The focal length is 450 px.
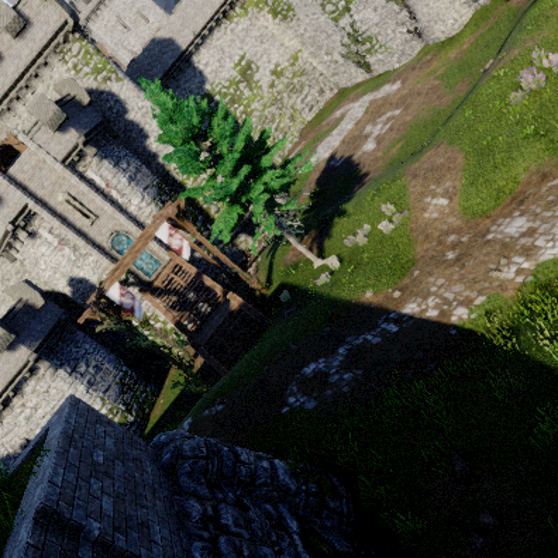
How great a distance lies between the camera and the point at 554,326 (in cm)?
1103

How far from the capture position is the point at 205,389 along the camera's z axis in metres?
23.1

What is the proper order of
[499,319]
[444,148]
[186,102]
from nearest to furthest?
[499,319]
[186,102]
[444,148]

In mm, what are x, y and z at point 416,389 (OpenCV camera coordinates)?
(3312, 2750, 11365)

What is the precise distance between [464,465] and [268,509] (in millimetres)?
3769

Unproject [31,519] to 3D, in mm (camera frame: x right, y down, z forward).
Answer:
(-2534, 2463, 4204)

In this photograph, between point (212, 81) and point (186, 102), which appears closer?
point (186, 102)

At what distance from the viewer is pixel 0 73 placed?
96.3 ft

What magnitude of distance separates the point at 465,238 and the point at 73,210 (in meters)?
23.7

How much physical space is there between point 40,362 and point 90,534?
78.4ft

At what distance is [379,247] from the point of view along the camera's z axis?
63.7ft

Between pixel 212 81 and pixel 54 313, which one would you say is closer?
pixel 54 313

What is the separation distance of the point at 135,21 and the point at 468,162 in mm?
70926

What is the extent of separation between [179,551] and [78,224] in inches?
1082

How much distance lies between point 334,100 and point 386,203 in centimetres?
2666

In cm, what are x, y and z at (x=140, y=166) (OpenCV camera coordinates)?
(-995, -788, 3166)

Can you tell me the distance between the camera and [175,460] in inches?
305

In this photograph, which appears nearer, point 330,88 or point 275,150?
point 275,150

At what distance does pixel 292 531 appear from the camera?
25.3 ft

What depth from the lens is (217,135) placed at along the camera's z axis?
1996cm

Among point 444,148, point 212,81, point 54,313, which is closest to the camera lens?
point 444,148

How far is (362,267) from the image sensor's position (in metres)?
19.0

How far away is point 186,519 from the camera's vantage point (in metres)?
6.37
